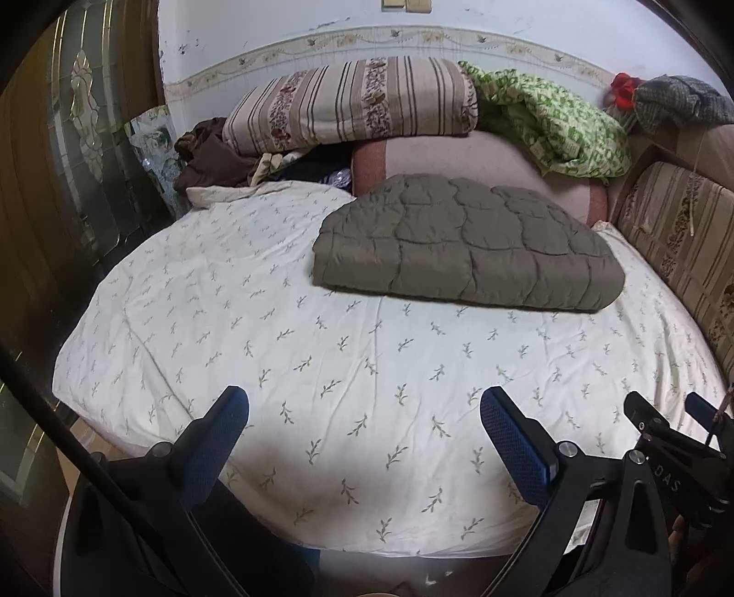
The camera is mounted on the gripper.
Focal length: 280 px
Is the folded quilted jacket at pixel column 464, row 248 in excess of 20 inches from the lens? Nope
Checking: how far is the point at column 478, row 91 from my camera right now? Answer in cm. 61.8 centimeters
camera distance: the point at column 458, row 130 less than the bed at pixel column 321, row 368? Nope
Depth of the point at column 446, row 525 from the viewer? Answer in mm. 191 millimeters
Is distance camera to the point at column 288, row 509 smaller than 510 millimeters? Yep
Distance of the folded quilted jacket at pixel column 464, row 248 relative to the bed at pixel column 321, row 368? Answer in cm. 24.7 centimeters
